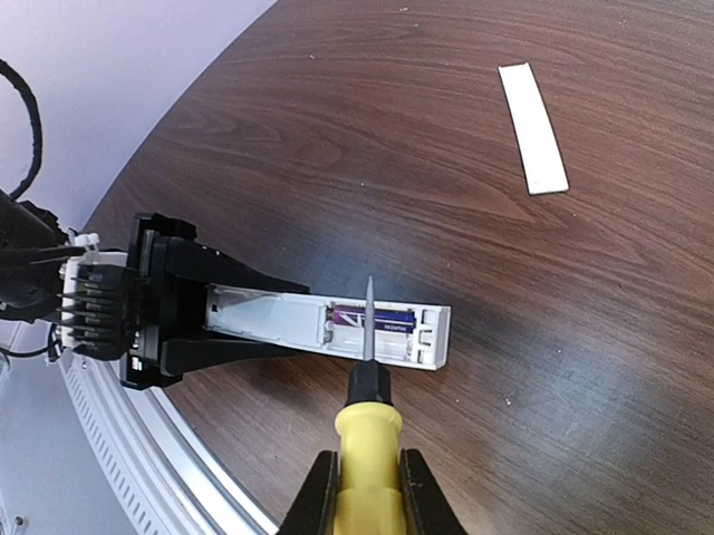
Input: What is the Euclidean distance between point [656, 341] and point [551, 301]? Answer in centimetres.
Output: roughly 7.3 cm
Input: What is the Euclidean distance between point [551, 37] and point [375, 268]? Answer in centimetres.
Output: roughly 30.1 cm
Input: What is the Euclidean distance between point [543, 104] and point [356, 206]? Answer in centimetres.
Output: roughly 18.3 cm
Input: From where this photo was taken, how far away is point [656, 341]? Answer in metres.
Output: It's roughly 0.174 m from the lens.
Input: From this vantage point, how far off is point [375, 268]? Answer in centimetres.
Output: Its depth is about 27.0 cm.
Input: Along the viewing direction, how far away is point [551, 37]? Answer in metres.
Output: The depth is 0.306 m.
